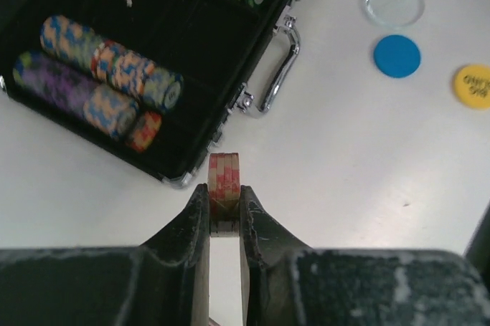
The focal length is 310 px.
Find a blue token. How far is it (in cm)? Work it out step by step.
Location: (396, 51)
Edges: (380, 40), (412, 72)
Size in the image = √((412 − 380)² + (72 − 40)²) = 45 px
Actual size ≈ 4.9 cm
Depth = focal length × actual size ÷ size in the image = 310 × 4.9 ÷ 45 = 33.8 cm
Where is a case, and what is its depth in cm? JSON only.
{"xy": [186, 25], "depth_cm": 33.0}
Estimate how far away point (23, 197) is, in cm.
30.5
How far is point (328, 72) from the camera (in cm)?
33.5
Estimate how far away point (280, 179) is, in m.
0.311
